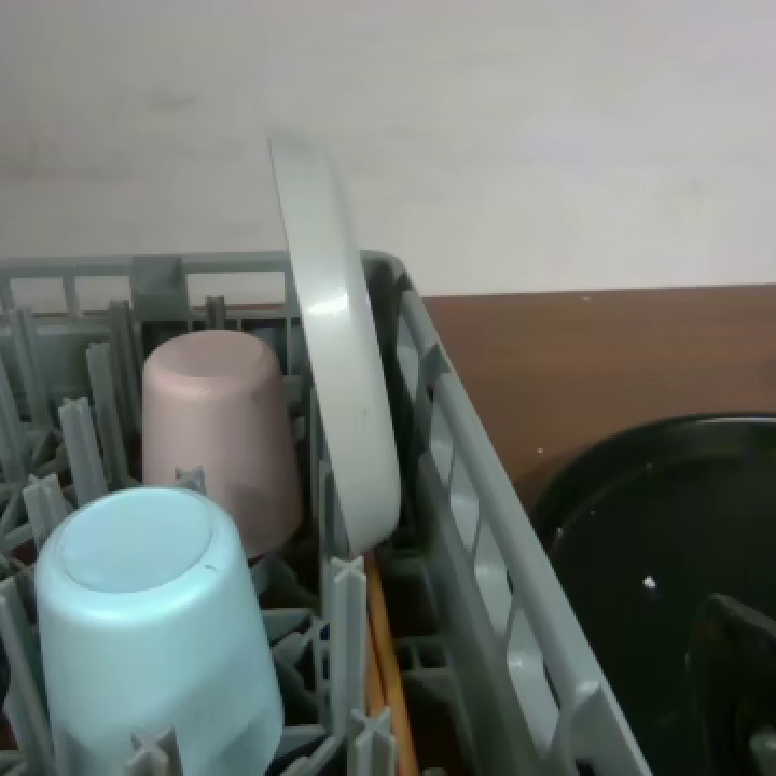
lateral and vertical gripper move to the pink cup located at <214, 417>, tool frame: left: 0.055 meters / down: 0.061 meters
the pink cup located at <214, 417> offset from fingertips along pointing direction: 0.175 meters
